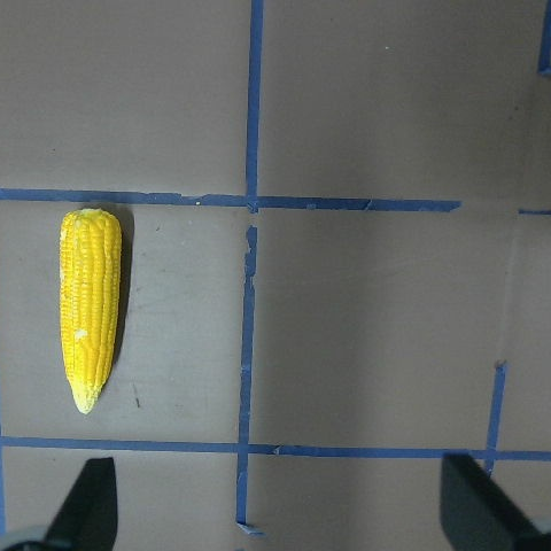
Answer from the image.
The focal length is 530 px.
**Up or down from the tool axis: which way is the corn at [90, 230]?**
Up

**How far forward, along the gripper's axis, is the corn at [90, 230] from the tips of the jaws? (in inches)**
11.0 inches

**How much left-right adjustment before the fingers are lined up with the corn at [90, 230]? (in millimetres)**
Left: 130 millimetres

